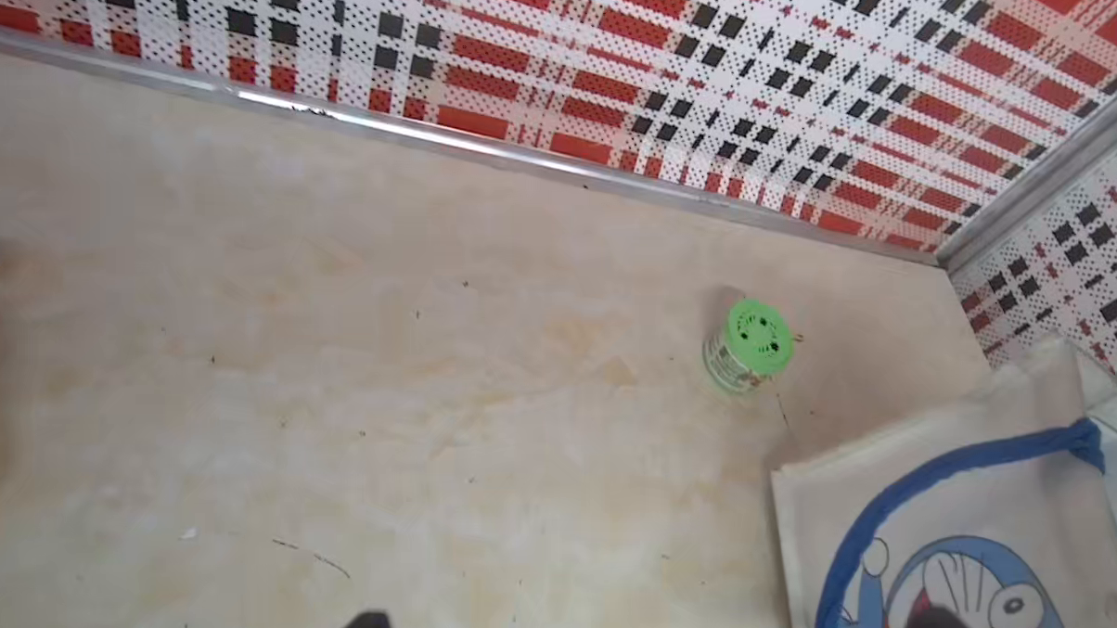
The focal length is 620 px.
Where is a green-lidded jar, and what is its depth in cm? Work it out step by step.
Location: (748, 350)
Endpoints: (708, 370), (783, 321)
Apparent size = sqrt((783 - 708)^2 + (370 - 321)^2) = 90 px
Physical size ≈ 8.2 cm
Distance = focal length * physical size / apparent size = 620 * 8.2 / 90 = 56.5 cm
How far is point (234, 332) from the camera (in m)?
0.42
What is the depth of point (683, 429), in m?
0.54
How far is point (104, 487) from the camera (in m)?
0.35
